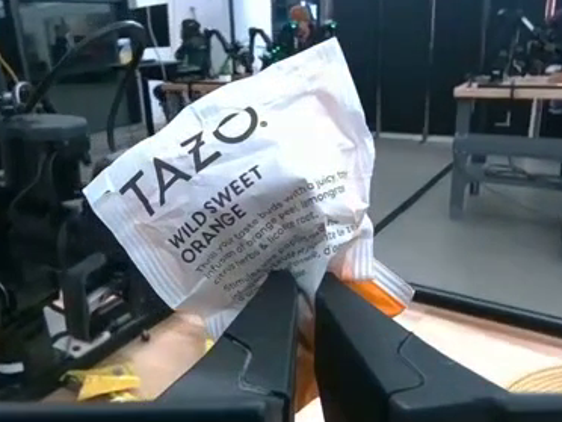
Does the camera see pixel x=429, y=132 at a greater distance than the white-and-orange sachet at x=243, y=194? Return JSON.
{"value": true}

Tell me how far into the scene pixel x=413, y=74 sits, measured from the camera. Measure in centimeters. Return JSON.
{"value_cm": 484.9}

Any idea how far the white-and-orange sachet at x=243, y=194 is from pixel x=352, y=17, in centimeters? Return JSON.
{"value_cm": 529.6}

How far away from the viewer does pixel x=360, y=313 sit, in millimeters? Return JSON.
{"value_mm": 83}

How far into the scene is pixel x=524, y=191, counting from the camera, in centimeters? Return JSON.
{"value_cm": 356.3}

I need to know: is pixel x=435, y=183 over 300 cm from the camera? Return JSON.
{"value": true}

